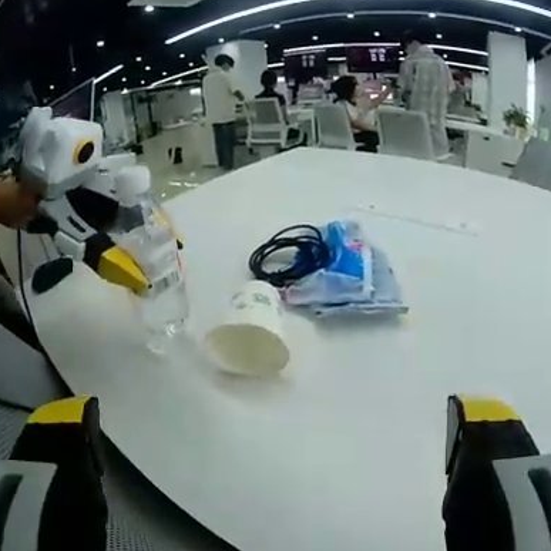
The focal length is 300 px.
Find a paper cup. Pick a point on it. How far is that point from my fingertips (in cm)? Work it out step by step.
Where the fingertips would meet: at (297, 394), depth: about 12.8 cm
Paper cup: at (245, 342), depth: about 25.9 cm
Forward = object depth - fingertip depth = 25.9 - 12.8 = 13.1 cm
Right of the fingertips: about -3.5 cm
Down from the fingertips: about 0.6 cm
Total distance = sqrt(forward^2 + right^2 + down^2) = sqrt(13.1^2 + (-3.5)^2 + 0.6^2) = 13.6 cm
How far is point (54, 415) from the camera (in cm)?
7.3
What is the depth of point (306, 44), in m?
4.672
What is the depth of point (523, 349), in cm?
24.5
